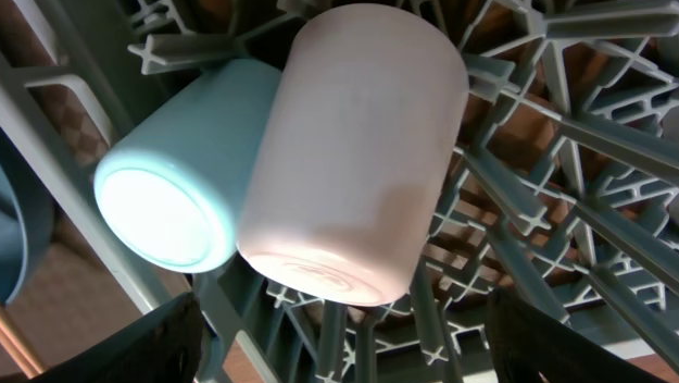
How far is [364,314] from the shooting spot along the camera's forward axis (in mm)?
253

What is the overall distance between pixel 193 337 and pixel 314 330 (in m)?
0.199

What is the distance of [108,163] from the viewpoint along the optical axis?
12.0 centimetres

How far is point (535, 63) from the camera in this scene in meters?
0.176

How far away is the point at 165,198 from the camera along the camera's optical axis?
0.394 feet

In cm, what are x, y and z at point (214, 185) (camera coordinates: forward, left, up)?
(11.5, 4.1, 0.2)

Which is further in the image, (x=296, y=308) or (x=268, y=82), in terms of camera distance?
(x=296, y=308)

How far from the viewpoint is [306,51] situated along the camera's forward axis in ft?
0.390

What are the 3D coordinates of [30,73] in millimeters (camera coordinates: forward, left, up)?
(127, 113, 43)

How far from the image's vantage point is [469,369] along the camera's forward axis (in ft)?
0.795

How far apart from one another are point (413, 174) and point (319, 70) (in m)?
0.044

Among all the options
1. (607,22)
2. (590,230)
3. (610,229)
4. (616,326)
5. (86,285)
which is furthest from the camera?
(86,285)

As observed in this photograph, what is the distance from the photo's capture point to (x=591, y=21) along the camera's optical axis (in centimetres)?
13.7

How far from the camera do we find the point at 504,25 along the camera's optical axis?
0.602ft

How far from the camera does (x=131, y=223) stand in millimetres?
130

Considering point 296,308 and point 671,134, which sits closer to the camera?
point 671,134

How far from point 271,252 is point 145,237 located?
0.059 meters

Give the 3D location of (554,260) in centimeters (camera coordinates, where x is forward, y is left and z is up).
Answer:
(21.0, -12.8, -4.1)

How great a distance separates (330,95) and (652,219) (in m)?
0.209

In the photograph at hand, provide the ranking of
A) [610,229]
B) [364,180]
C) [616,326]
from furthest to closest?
[616,326] > [610,229] > [364,180]

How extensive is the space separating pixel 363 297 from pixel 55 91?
229 millimetres

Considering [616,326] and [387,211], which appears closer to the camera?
[387,211]

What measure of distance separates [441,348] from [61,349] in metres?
0.333
